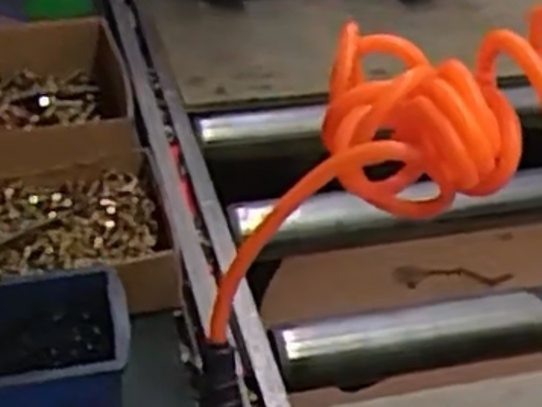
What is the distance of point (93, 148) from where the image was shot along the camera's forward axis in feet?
2.195

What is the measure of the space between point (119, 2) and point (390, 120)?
0.635 metres

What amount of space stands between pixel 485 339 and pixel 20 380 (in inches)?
13.26

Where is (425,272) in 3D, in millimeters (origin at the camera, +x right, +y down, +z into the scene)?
(150, 67, 948)

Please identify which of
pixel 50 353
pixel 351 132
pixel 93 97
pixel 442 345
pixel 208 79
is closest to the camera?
pixel 351 132

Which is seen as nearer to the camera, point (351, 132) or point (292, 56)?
point (351, 132)

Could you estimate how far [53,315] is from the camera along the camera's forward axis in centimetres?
57.0

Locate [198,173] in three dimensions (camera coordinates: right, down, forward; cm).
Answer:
(-5.9, -2.4, 79.0)

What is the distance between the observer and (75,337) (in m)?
0.553

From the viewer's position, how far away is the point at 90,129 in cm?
67.1

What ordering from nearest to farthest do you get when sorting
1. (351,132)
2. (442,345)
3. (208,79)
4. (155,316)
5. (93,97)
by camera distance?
(351,132) → (155,316) → (442,345) → (93,97) → (208,79)

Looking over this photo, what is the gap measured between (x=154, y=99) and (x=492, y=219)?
0.312 meters

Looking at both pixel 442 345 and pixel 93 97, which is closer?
pixel 442 345

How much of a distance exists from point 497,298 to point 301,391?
6.08 inches

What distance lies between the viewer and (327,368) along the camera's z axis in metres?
0.672

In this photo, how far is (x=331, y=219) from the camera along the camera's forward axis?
78.5cm

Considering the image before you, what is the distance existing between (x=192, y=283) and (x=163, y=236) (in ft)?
0.154

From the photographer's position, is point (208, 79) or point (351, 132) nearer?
point (351, 132)

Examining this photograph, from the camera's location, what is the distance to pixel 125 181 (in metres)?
0.685

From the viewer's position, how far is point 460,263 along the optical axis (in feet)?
3.141

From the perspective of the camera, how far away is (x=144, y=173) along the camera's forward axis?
68.9 centimetres

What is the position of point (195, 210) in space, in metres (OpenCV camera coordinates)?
(-0.059, 0.005, 0.765)

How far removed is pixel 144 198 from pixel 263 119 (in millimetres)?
244
